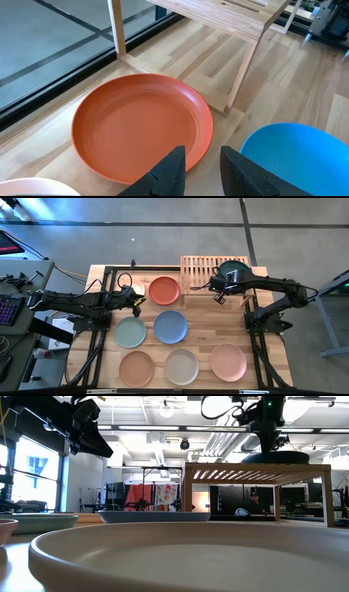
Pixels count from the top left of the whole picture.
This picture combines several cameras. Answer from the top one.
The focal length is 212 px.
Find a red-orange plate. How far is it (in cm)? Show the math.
Pixel: (140, 127)
Edge pixels: (73, 142), (209, 110)
Size in pixels = sqrt((209 - 73)^2 + (142 - 110)^2) = 140 px
Actual size ≈ 19.5 cm
Distance from the camera = focal length * actual size / size in pixels = 212 * 19.5 / 140 = 29.5 cm
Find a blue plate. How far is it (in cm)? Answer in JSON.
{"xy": [302, 163], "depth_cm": 31.3}
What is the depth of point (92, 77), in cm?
38.9
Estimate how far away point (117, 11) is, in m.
0.36
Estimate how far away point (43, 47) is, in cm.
181.7
